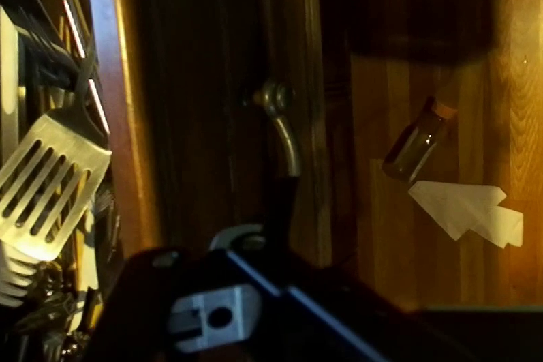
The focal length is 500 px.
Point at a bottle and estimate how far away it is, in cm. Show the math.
Location: (411, 149)
Edge pixels: (393, 177), (442, 104)
Size in the image = sqrt((442 - 393)^2 + (177 - 104)^2) = 88 px
Actual size ≈ 19.4 cm
Distance = focal length * actual size / size in the image = 500 * 19.4 / 88 = 110.2 cm
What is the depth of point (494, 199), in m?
1.029
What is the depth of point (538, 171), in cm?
98.0
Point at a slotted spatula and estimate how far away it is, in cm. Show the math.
Location: (57, 163)
Edge pixels: (27, 131), (99, 184)
Size in the image = sqrt((99 - 27)^2 + (184 - 131)^2) = 89 px
Actual size ≈ 6.5 cm
Distance = focal length * actual size / size in the image = 500 * 6.5 / 89 = 36.5 cm
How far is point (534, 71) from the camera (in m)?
0.951
